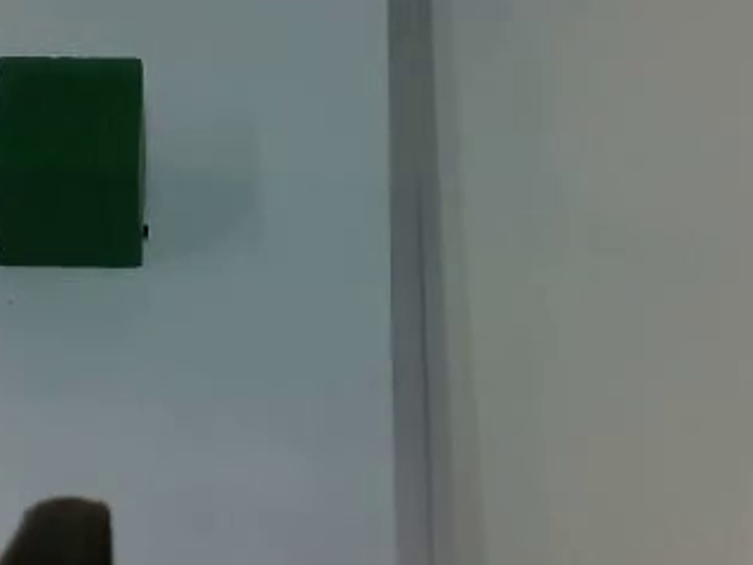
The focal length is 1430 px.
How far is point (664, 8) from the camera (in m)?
0.550
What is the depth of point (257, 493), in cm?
41.7
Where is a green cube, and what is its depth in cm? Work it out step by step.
Location: (62, 147)
Edges: (60, 263), (65, 59)
Size in the image = √((65 − 60)² + (263 − 59)²) = 204 px
Real size ≈ 6.6 cm
Distance from the camera = focal length × real size / size in the image = 1430 × 6.6 / 204 = 46.3 cm
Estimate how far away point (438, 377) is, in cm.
44.3
